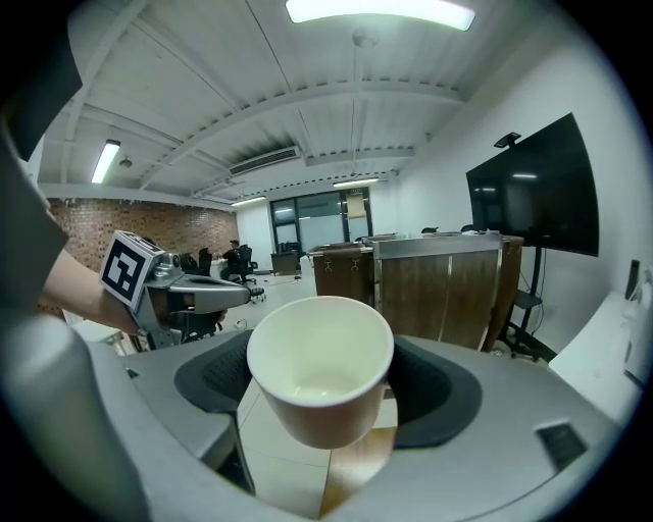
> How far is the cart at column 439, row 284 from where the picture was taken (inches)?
25 inches.
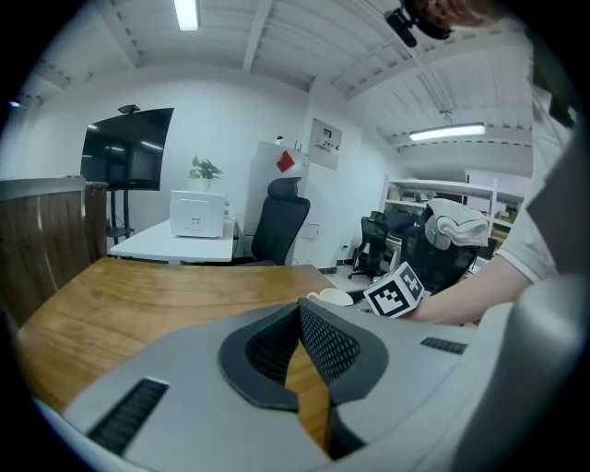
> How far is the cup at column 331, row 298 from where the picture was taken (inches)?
13 inches.
